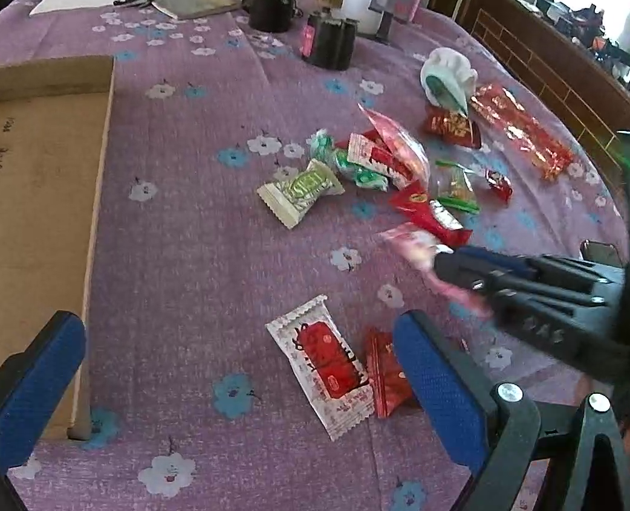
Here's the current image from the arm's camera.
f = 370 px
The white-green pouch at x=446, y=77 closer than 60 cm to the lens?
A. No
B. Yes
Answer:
B
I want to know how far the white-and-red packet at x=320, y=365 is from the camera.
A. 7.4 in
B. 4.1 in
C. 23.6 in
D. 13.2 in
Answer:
A
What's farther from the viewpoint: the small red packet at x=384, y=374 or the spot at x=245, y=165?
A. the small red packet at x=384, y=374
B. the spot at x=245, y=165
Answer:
B
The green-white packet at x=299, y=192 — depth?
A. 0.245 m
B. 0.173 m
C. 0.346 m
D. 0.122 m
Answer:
A
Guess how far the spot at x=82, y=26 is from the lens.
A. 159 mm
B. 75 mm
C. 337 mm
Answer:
C
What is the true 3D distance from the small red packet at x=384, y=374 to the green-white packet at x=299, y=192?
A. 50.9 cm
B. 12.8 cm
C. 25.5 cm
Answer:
B
